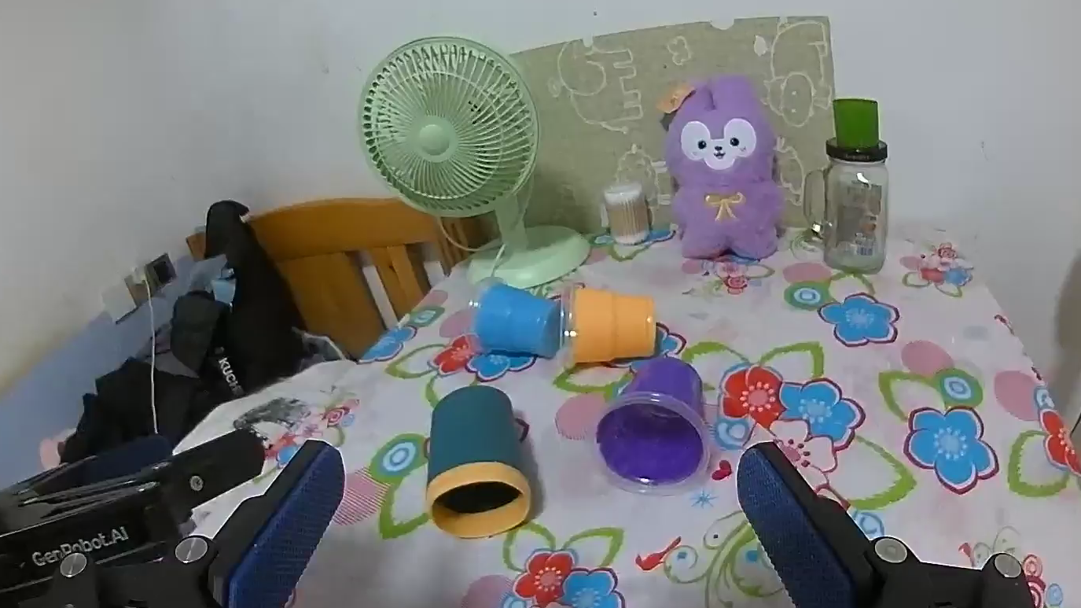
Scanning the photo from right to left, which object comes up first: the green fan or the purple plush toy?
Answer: the purple plush toy
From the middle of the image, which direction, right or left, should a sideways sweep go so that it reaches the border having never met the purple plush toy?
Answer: left
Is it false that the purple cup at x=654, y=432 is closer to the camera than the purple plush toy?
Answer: no
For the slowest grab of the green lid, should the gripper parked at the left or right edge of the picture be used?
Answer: left
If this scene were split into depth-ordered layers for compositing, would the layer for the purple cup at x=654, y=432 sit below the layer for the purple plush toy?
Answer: no
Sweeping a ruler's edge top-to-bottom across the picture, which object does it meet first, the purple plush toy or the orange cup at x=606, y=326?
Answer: the purple plush toy
